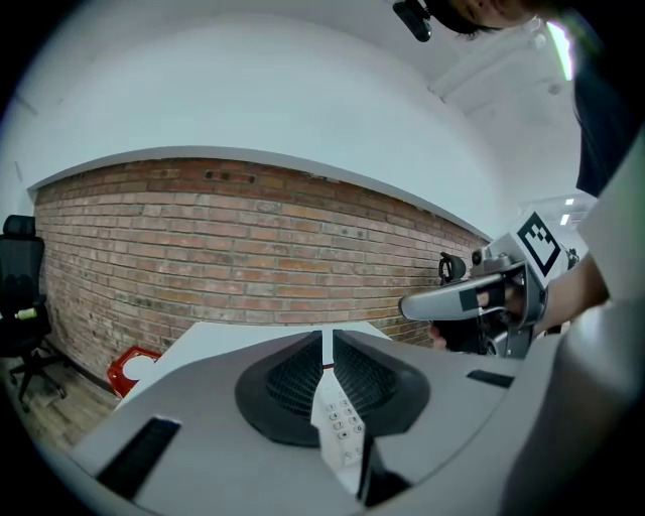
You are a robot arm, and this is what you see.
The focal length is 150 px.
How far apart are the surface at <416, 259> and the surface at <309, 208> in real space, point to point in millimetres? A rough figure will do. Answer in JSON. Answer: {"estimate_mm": 717}
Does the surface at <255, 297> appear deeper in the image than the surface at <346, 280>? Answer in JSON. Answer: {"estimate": false}
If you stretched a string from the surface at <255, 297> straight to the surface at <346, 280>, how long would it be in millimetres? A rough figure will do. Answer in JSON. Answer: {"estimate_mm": 416}
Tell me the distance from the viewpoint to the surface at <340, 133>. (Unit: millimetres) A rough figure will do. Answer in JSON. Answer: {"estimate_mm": 546}
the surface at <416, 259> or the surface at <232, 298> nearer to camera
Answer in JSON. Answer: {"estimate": "surface at <232, 298>"}
